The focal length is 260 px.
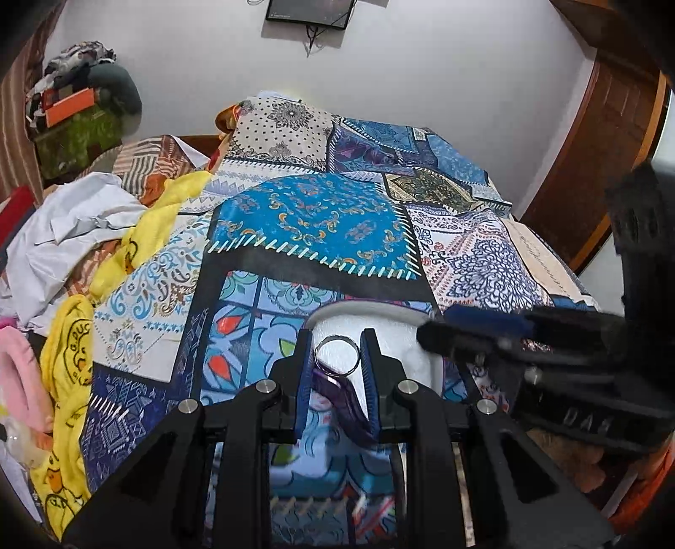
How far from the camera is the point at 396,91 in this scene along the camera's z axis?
1.180 metres

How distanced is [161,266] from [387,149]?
2.182 ft

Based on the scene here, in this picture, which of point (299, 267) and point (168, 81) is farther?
point (168, 81)

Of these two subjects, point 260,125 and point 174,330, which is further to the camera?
point 260,125

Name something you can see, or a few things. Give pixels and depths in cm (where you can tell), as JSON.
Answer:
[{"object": "blue patchwork sheet", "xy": [320, 220], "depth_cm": 28.5}, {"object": "white box", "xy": [379, 321], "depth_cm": 18.6}, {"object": "wooden door", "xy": [599, 139]}, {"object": "plain silver ring", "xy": [336, 354]}]

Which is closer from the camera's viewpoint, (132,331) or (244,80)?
(132,331)

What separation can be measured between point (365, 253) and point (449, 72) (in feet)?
5.038

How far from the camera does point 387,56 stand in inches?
39.89

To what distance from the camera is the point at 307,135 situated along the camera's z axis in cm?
51.4

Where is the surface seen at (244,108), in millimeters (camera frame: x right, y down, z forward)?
(-216, -377, 482)

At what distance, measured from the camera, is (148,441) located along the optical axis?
0.150ft

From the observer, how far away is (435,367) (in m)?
0.159

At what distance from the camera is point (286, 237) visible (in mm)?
235

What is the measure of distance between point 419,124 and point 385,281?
1.498 metres

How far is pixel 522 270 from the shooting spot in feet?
0.854

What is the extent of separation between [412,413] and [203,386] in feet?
0.448

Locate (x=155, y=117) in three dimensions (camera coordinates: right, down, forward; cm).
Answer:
(-106.2, -90.0, 101.8)

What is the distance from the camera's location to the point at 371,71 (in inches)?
42.57
